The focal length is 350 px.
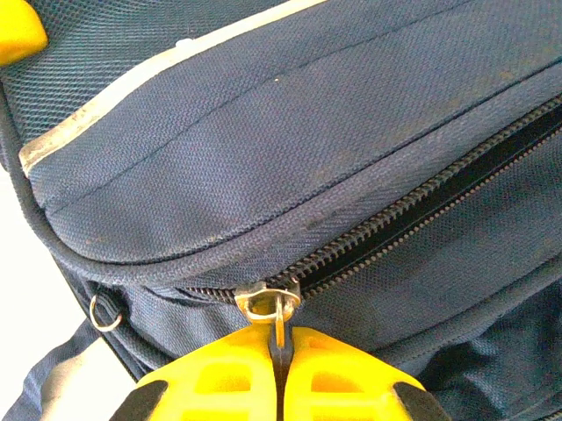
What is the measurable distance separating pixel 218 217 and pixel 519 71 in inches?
3.01

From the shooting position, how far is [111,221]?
82 millimetres

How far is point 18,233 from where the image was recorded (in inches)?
9.82

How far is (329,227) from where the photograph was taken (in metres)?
0.077

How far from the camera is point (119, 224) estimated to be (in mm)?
81

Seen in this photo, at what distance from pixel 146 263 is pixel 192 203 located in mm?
17

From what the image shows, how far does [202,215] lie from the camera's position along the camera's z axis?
7.7 cm

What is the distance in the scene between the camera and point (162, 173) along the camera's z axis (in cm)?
8.2

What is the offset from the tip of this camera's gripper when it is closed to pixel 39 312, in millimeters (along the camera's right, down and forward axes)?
(-166, 32, 141)

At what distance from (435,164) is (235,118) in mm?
48

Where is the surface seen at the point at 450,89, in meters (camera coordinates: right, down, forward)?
(0.039, -0.028, 0.079)

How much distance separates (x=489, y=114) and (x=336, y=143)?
3.5 cm

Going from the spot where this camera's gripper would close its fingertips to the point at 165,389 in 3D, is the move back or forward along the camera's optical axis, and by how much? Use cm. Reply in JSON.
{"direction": "back", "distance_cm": 3.2}

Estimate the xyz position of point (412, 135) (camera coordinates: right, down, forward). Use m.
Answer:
(0.029, -0.017, 0.076)

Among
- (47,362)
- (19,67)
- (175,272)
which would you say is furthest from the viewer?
(47,362)

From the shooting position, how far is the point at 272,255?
3.01 inches

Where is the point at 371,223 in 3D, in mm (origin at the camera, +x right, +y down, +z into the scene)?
(21, 2, 80)

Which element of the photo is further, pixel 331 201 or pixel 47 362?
pixel 47 362

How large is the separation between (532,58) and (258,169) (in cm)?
6.9

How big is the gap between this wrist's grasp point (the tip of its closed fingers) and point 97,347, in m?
0.187

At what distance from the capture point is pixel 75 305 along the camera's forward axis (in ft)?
0.765

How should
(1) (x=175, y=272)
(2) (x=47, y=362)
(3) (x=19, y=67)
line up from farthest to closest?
(2) (x=47, y=362) → (3) (x=19, y=67) → (1) (x=175, y=272)

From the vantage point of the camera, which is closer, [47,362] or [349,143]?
[349,143]

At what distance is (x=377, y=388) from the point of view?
6.2cm

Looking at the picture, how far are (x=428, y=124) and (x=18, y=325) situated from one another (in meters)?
0.282

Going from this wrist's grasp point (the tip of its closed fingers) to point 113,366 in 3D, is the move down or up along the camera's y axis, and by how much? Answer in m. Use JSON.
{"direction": "down", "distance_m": 0.063}
